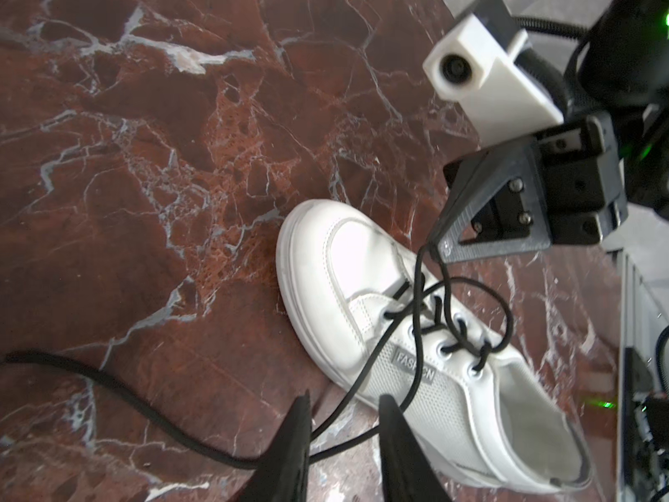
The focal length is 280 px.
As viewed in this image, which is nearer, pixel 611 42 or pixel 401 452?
pixel 401 452

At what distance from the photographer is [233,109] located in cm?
21.1

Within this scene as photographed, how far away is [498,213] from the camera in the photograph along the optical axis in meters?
0.191

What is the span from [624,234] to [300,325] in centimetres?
70.3

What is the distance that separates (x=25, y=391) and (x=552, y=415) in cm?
28.9

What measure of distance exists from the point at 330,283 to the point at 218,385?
0.083 m

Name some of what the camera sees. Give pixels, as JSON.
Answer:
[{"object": "black laces", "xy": [440, 313]}]

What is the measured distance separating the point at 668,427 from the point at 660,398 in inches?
1.65

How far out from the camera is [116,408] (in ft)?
0.459

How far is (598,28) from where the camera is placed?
0.175 meters

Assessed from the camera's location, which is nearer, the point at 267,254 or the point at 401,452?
the point at 401,452

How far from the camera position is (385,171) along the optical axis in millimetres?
273

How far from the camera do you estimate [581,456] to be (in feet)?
0.557

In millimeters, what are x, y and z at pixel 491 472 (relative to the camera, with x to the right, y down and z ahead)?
(95, 125, 166)

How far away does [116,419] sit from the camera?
139 millimetres

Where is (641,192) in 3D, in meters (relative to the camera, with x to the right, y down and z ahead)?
(0.218, -0.039, 0.190)

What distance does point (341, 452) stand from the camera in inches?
7.23

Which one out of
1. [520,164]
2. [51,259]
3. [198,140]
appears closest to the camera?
[51,259]
